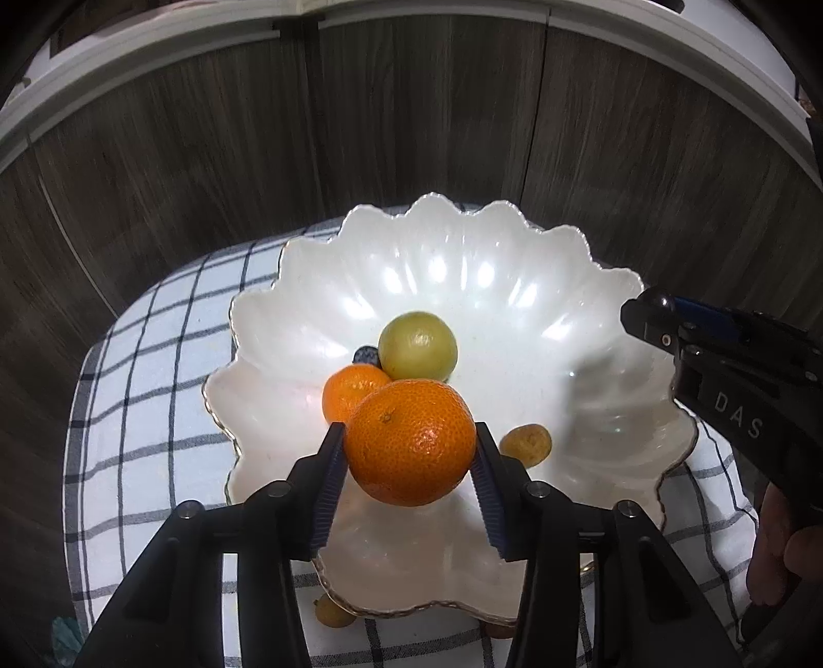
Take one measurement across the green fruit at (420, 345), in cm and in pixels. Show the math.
True size ≈ 4.6 cm
Opposite edges: (378, 344), (457, 347)
Apparent size = √((457 - 378)² + (347 - 344)²) = 79 px
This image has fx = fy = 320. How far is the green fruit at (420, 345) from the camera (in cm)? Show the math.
Distance = focal length × true size / apparent size = 320 × 4.6 / 79 = 18.6 cm
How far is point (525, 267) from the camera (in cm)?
24.3
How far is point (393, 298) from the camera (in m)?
0.252
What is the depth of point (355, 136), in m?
0.437
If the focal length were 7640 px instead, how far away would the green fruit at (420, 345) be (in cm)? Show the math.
Distance = focal length × true size / apparent size = 7640 × 4.6 / 79 = 444.9 cm
